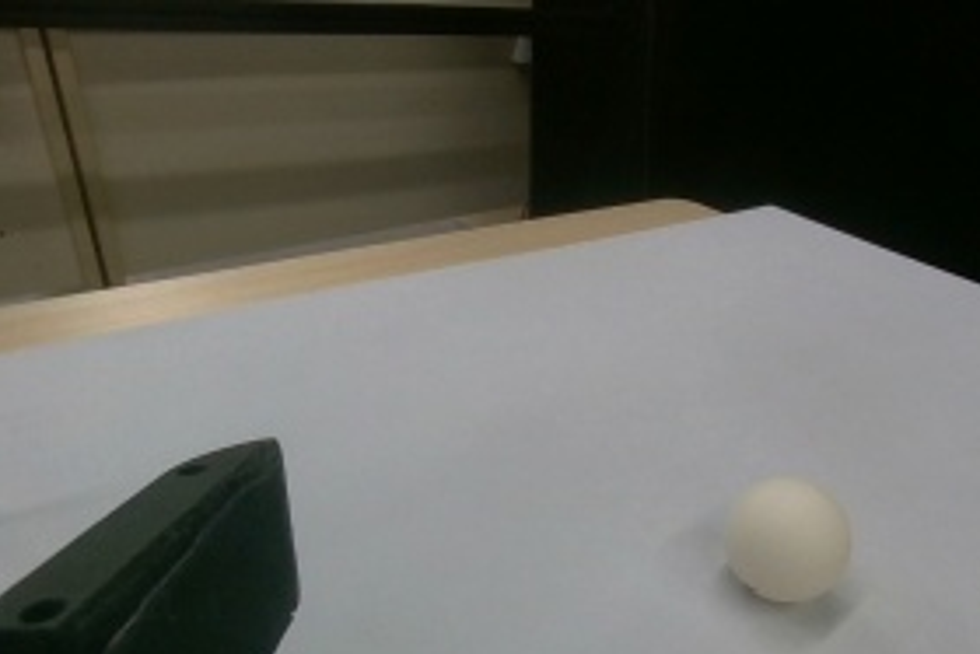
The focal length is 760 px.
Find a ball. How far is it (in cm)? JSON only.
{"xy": [789, 536], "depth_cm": 22.9}
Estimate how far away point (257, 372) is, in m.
0.339
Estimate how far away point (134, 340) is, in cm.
35.1
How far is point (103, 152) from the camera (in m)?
1.259
